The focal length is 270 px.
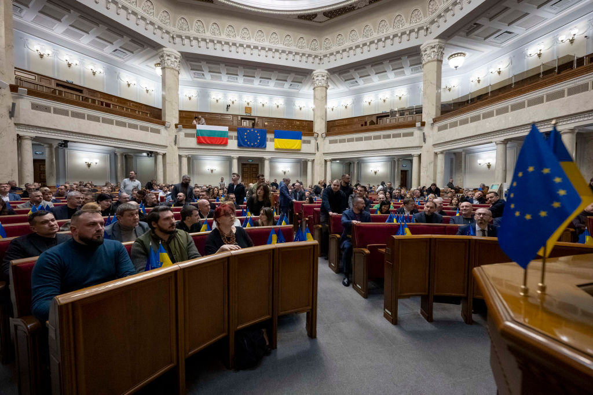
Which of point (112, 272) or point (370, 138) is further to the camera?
point (370, 138)

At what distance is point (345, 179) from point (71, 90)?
16993 mm

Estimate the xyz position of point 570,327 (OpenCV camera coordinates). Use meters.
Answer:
(0.83, 0.40, 0.81)

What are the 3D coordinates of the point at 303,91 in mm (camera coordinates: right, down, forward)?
(563, -8960, 22609)

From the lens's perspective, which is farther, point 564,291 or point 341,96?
point 341,96

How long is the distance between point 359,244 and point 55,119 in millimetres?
12871

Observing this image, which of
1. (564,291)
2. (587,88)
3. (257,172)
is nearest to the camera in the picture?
(564,291)

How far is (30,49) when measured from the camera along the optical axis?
13.6 meters

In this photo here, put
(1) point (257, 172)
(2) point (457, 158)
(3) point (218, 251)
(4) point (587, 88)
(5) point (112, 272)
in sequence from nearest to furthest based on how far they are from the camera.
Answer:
(5) point (112, 272), (3) point (218, 251), (4) point (587, 88), (2) point (457, 158), (1) point (257, 172)

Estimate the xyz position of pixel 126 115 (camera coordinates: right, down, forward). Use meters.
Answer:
(-8.45, -4.06, 13.30)

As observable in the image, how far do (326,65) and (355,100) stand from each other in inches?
204

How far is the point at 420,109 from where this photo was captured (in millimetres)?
17375

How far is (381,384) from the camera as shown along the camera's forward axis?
2.14 m

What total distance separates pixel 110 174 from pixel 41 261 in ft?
61.0

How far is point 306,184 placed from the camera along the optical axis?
2138 cm

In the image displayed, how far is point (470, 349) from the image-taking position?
2.59 metres

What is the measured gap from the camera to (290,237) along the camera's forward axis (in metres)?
4.22

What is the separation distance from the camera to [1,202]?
4500 millimetres

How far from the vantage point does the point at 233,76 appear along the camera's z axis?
66.4ft

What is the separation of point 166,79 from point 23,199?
34.6ft

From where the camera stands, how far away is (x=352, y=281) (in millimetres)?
4289

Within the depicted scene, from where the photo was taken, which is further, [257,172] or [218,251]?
[257,172]

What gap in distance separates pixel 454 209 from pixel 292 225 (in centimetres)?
487
